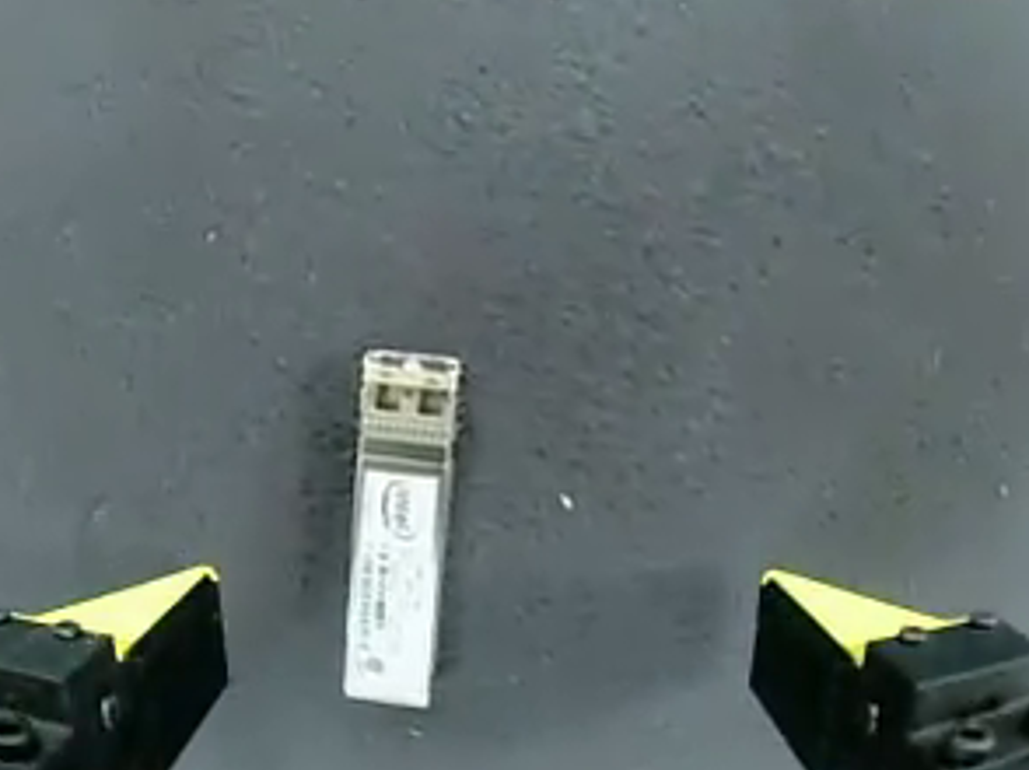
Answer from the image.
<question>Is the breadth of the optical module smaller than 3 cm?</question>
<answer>Yes</answer>
